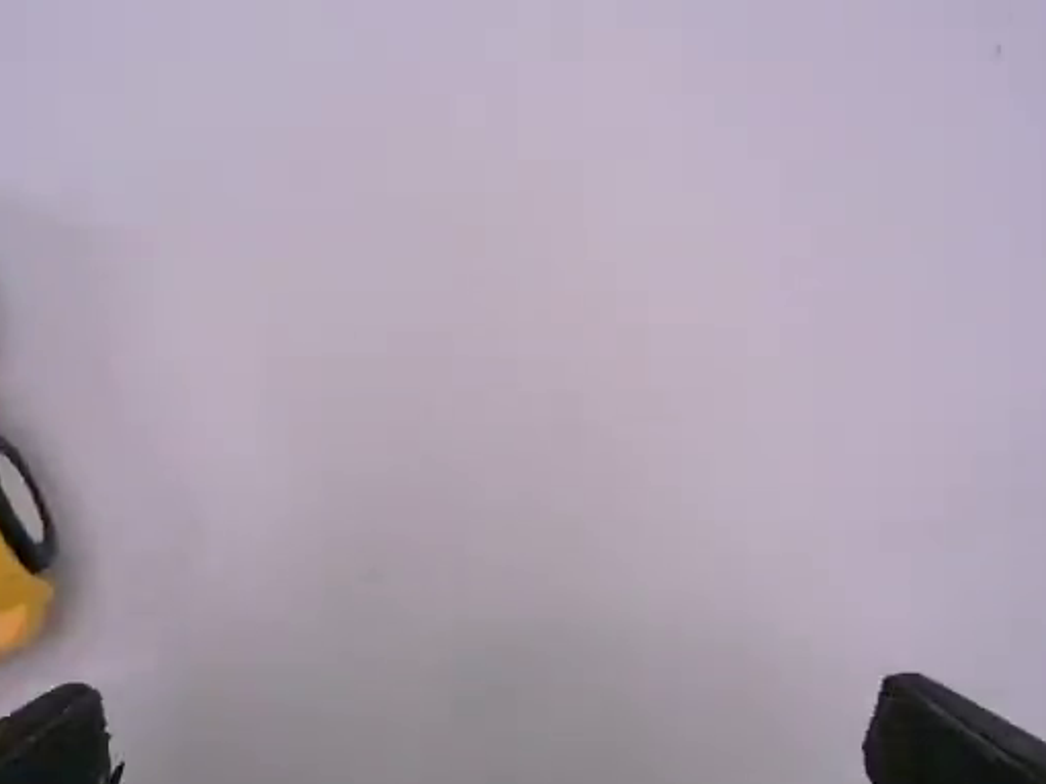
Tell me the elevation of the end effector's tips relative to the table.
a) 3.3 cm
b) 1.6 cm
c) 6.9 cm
c
